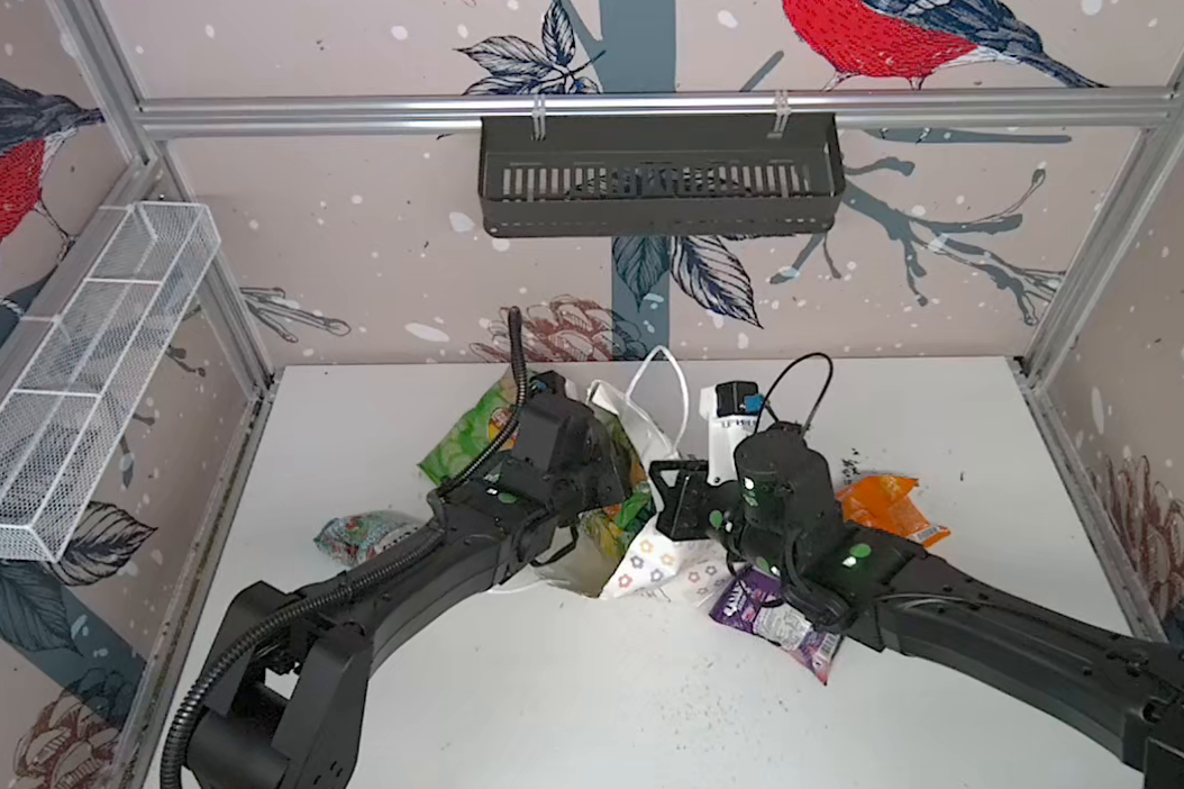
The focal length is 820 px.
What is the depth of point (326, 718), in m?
0.466
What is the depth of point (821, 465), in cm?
60.6
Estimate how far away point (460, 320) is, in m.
1.214
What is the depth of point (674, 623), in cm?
96.2
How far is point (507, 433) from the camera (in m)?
0.714
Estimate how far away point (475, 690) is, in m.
0.914
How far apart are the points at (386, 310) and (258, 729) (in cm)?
81.6
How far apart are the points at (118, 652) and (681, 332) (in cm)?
83.5
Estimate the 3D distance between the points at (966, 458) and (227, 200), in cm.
103.9
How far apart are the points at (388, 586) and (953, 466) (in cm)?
84.8
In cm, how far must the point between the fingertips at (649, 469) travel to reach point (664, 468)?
3.0
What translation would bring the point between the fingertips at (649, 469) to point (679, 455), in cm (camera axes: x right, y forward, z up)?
2.7, -2.3, 1.4
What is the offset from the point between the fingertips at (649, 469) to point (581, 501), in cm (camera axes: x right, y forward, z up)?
-6.7, -3.1, -3.0
